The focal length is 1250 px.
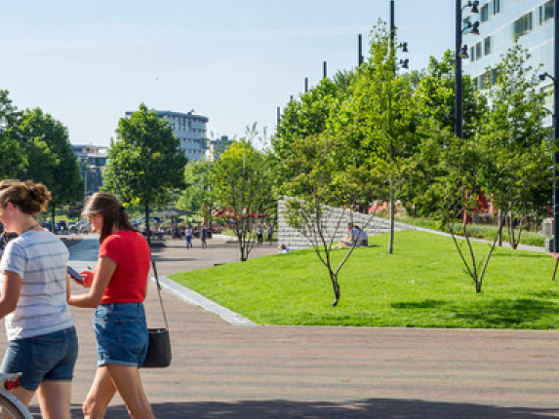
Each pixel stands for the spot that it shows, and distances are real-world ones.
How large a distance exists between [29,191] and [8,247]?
37cm

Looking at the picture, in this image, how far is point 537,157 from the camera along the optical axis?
29354mm

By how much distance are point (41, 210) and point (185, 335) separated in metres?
13.7

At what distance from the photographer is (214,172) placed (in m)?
59.4

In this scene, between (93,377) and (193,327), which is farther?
(193,327)

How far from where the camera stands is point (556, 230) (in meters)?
36.6

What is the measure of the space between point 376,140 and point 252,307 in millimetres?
22341

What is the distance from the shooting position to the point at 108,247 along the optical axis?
6.96 meters

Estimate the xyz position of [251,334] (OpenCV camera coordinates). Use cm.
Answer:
(-46, 205, 2044)

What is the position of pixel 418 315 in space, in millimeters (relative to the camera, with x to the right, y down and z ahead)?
(2513, 1925, 22814)

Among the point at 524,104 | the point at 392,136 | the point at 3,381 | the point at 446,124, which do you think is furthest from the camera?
the point at 446,124

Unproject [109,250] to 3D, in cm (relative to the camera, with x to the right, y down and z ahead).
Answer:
(-95, 23, 696)

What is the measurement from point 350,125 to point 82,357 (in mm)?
32674

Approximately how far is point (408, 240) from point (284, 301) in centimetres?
1887

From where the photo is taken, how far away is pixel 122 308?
23.1ft

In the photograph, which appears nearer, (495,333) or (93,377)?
(93,377)

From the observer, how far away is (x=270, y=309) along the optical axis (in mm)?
24771

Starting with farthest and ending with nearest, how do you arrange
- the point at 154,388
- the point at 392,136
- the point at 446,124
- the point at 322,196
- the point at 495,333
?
the point at 446,124, the point at 392,136, the point at 322,196, the point at 495,333, the point at 154,388

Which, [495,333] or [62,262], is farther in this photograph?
[495,333]

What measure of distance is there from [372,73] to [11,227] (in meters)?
41.2

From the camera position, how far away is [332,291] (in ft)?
93.6

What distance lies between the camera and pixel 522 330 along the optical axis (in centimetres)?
2098

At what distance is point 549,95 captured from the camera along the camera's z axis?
257ft
